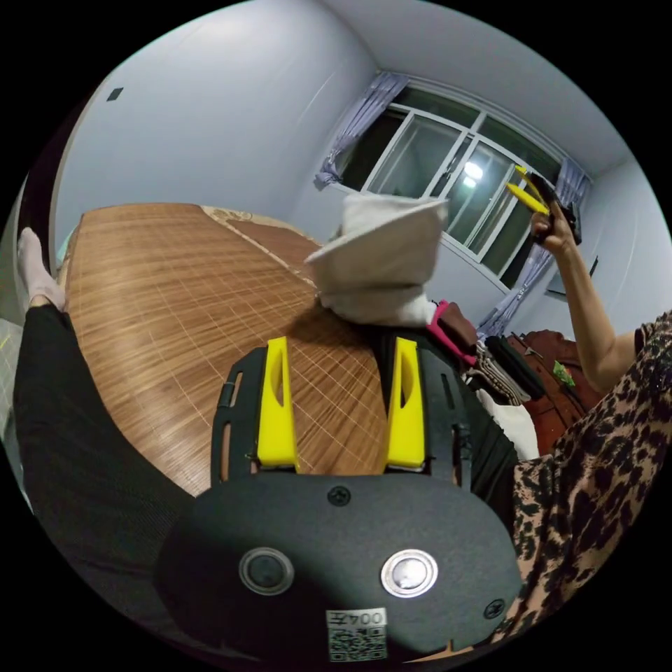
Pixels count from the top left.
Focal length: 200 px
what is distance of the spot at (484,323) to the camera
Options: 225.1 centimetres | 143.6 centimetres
225.1 centimetres

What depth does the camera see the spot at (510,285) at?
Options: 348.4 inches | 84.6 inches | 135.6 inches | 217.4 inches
84.6 inches

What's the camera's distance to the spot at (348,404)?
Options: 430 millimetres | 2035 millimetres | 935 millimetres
430 millimetres

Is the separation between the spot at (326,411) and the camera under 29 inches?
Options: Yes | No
Yes

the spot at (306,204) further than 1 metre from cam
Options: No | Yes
Yes

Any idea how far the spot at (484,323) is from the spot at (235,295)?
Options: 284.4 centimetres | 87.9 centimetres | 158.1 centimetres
284.4 centimetres

